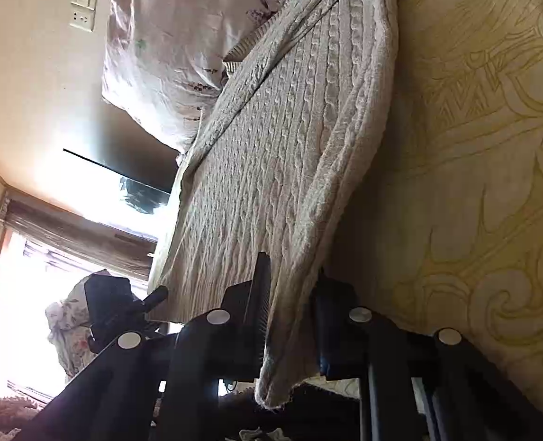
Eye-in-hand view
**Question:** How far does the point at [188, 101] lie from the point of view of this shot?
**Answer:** about 23.2 inches

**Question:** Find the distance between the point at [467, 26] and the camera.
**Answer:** about 3.4 inches

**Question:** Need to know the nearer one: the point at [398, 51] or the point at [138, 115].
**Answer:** the point at [398, 51]

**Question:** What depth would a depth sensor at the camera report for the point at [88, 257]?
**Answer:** about 116.9 inches

